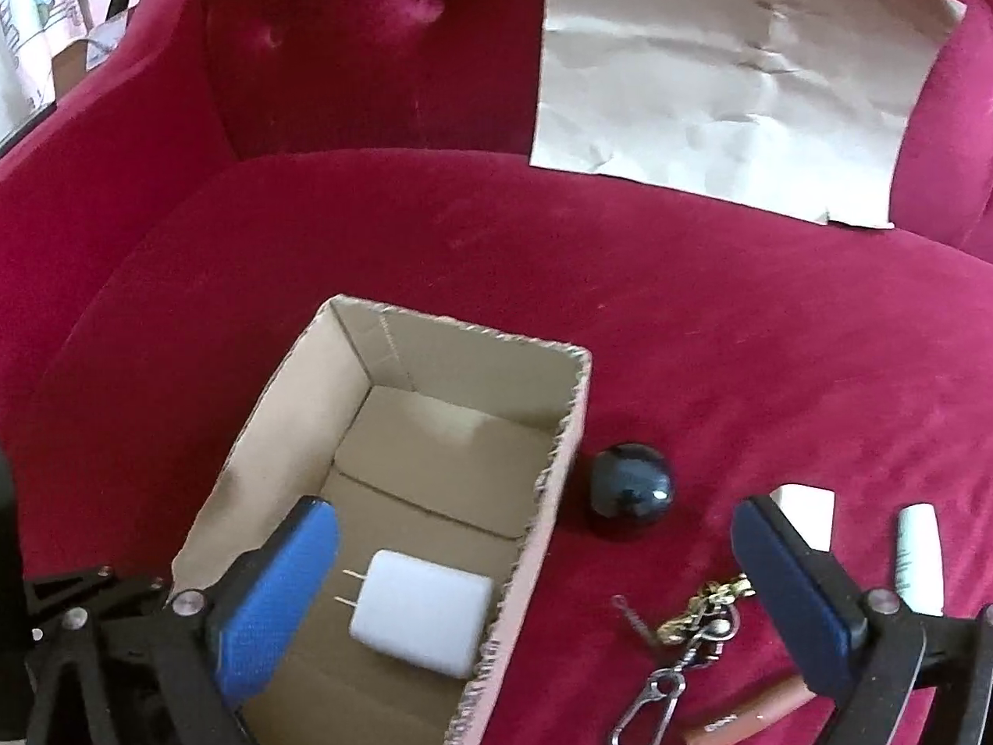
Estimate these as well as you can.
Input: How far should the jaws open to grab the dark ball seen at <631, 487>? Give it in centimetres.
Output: Approximately 3.4 cm
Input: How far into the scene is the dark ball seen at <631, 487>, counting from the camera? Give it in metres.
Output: Approximately 0.179 m
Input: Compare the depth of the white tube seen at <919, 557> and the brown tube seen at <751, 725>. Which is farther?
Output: The white tube
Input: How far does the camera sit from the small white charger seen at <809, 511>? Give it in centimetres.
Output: Approximately 18.0 cm
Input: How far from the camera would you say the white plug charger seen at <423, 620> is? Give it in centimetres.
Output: Approximately 15.7 cm
